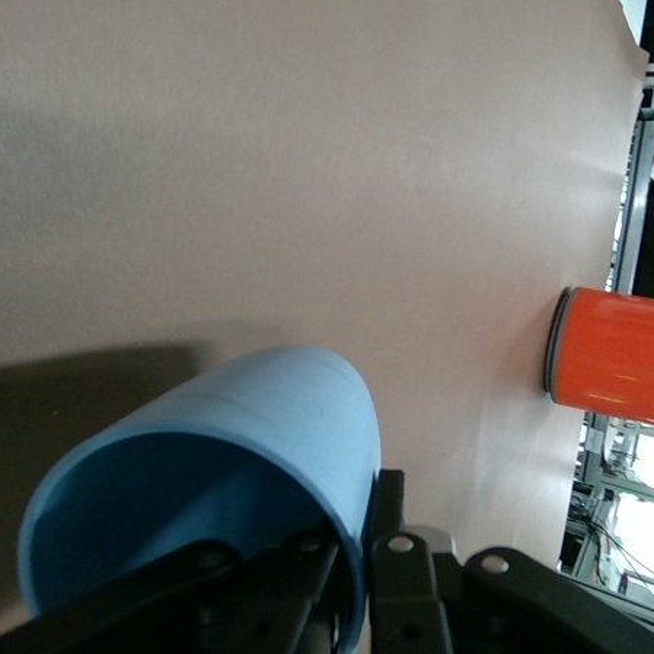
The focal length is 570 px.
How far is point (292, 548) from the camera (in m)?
0.118
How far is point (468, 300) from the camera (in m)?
0.472
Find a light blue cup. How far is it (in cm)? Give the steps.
Location: (262, 449)
Edge pixels: (54, 467), (367, 502)
Span in pixels = √((367 − 54)² + (502 − 467)²) = 315 px
Actual span ≈ 6.6 cm
Depth = focal length × actual span ÷ span in pixels = 570 × 6.6 ÷ 315 = 11.9 cm
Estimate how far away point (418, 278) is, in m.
0.380
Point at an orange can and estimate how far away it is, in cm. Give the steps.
Location: (628, 356)
Edge pixels: (616, 415), (641, 297)
Span in pixels = √((641 − 616)² + (415 − 297)²) = 121 px
Actual span ≈ 16.5 cm
Depth = focal length × actual span ÷ span in pixels = 570 × 16.5 ÷ 121 = 77.7 cm
